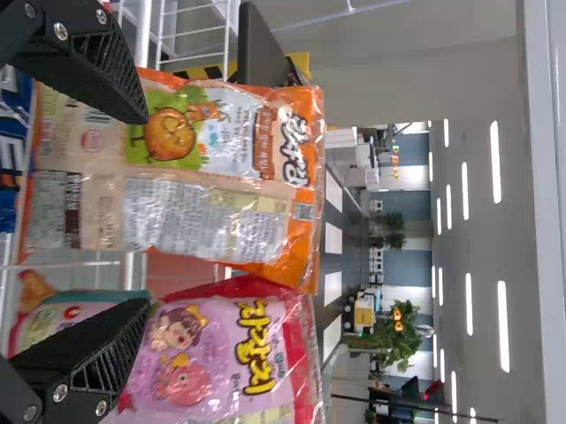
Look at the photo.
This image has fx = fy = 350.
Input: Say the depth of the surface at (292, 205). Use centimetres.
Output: 26.1 centimetres.
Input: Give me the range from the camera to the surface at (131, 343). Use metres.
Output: 0.131 metres.
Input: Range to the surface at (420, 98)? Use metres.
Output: 1.877 metres.
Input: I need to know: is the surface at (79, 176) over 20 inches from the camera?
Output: Nope.
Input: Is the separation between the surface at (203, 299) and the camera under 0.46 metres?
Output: Yep.
